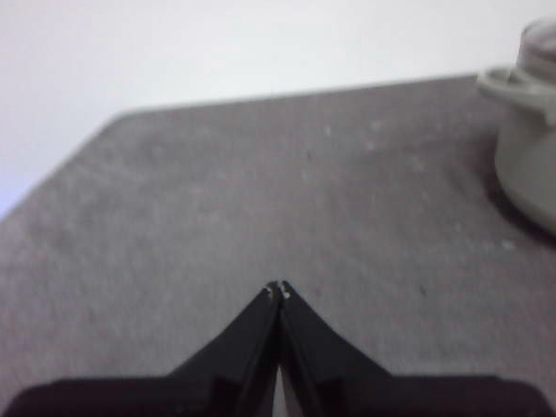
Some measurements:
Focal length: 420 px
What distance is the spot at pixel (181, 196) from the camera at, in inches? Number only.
18.6

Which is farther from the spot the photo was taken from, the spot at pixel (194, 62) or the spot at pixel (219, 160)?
spot at pixel (194, 62)

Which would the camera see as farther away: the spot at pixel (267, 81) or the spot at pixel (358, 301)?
spot at pixel (267, 81)

